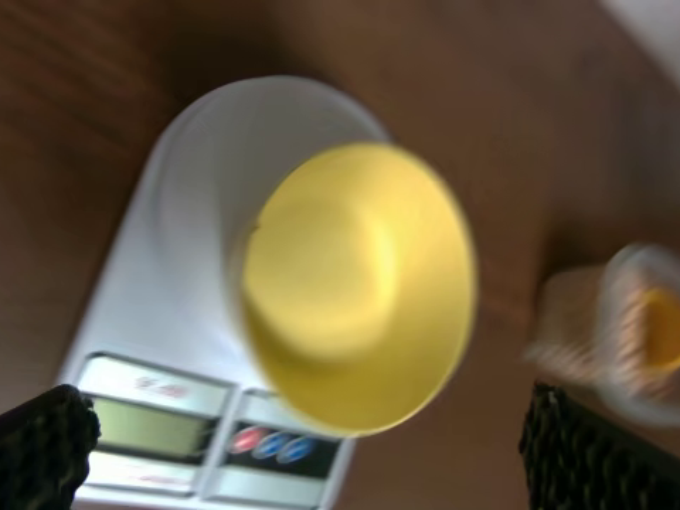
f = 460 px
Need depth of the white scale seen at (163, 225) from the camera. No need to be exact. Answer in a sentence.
The camera is 20 cm from the white scale seen at (163, 225).
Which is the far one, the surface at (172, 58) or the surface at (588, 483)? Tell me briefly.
Looks like the surface at (172, 58).
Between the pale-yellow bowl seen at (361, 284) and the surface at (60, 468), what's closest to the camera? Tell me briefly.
Should be the surface at (60, 468).
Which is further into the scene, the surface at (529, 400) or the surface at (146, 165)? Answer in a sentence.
I think the surface at (529, 400).
